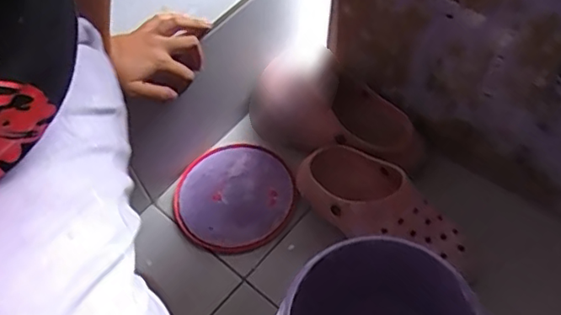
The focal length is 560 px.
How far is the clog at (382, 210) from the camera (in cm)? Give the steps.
Opposite edges: (295, 176), (466, 246)
Physical size: about 23.5 cm
Size in pixels = sqrt((466 - 295)^2 + (246 - 176)^2) = 185 px
Distance from the camera = focal length * physical size / size in pixels = 560 * 23.5 / 185 = 71.1 cm
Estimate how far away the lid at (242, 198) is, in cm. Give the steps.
Opposite edges: (173, 197), (296, 197)
Physical size: about 17.8 cm
Size in pixels = 296 - 173 = 123 px
Distance from the camera = focal length * physical size / size in pixels = 560 * 17.8 / 123 = 81.0 cm
